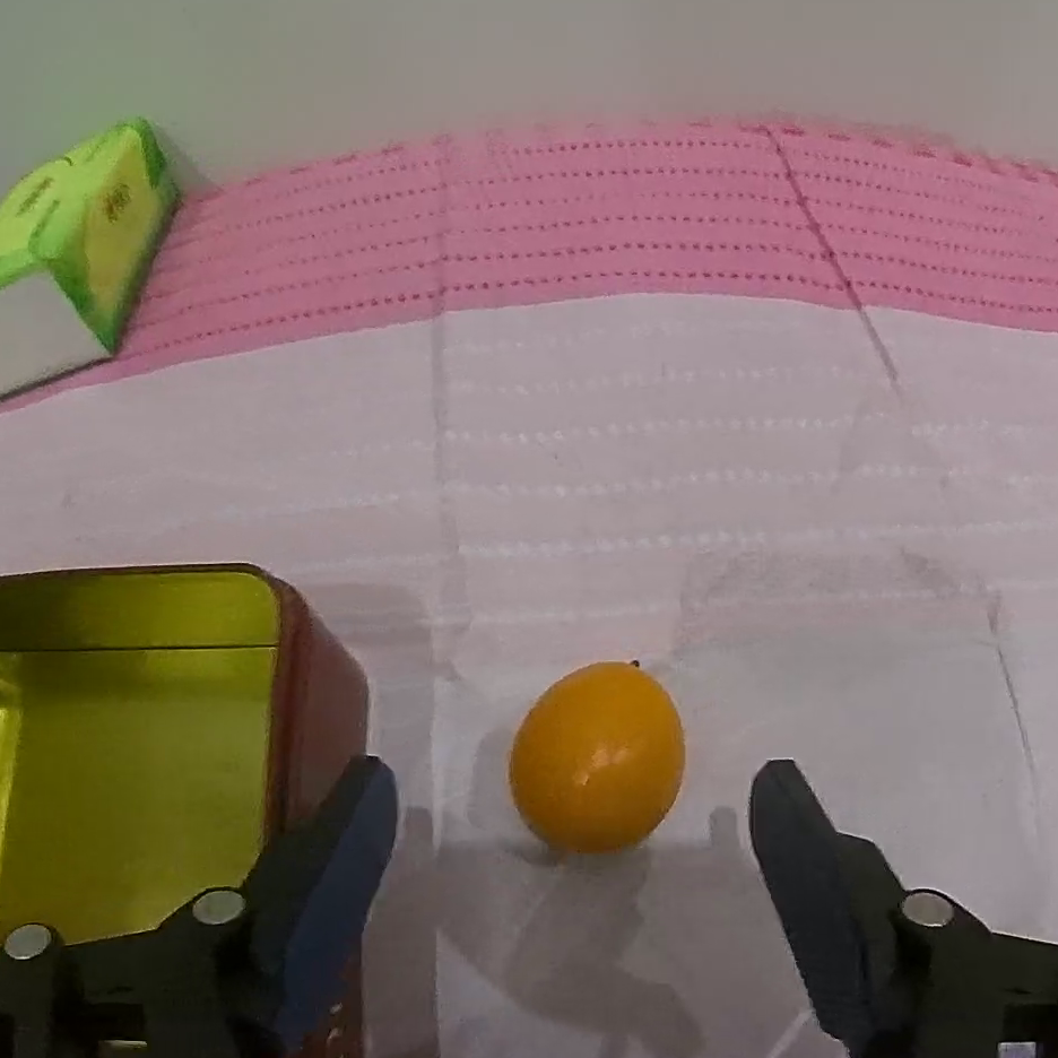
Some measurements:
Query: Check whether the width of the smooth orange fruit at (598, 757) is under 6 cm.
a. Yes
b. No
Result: a
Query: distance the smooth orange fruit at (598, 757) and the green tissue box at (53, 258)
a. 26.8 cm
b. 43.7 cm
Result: a
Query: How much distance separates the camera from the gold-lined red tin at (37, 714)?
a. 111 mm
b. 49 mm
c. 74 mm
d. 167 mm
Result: d
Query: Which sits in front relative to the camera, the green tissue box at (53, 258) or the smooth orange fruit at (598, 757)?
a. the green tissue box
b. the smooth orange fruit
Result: b
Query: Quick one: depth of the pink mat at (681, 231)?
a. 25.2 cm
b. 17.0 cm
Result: a
